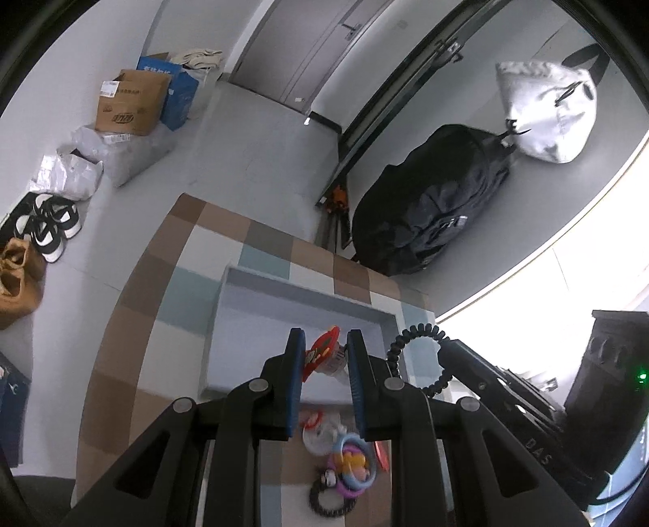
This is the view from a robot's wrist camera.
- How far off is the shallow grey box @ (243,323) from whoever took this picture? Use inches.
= 8.9
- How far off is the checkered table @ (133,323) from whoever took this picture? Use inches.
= 6.4
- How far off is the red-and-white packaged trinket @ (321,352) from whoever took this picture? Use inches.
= 4.0
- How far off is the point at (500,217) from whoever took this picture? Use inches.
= 17.0
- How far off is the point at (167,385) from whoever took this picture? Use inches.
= 6.1
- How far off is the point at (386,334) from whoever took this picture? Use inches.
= 10.2
